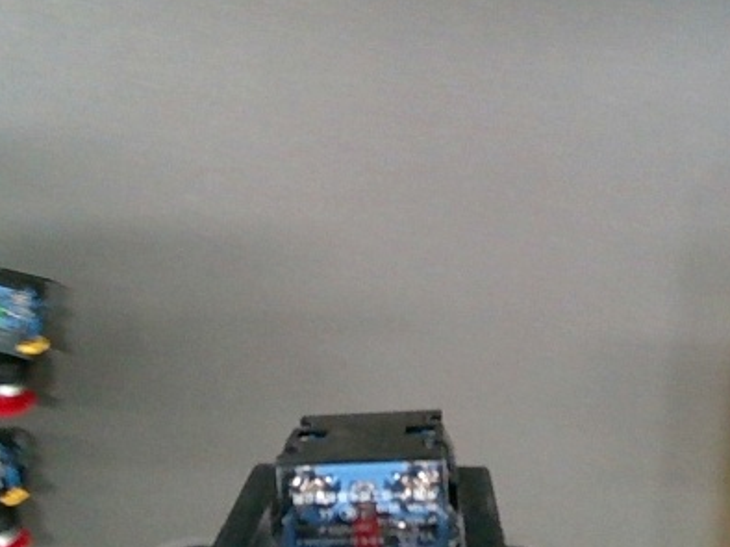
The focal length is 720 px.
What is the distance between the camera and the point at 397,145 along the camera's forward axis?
1.261ft

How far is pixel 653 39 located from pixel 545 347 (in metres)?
0.175

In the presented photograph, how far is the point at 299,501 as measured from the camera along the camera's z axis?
13.8 centimetres

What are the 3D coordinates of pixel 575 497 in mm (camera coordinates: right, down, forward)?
(127, 135, 425)

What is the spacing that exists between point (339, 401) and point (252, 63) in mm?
196

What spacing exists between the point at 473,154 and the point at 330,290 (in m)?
0.109

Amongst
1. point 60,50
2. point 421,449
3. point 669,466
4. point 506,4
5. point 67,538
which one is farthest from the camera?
point 67,538

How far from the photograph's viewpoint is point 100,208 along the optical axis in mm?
409

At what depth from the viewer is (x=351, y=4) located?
0.368 metres

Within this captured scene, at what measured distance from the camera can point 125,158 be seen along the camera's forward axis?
40.0 centimetres

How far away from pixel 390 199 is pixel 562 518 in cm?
22.0

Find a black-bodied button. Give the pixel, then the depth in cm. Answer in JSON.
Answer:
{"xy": [364, 525], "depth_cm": 13.5}

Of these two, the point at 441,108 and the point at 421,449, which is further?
the point at 441,108

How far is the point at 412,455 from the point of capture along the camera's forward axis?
0.139m

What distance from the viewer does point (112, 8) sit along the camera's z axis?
1.248ft

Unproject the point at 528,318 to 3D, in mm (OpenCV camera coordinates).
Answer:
(93, 25, 401)

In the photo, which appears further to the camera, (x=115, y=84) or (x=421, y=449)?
(x=115, y=84)

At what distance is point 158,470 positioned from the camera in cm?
44.7
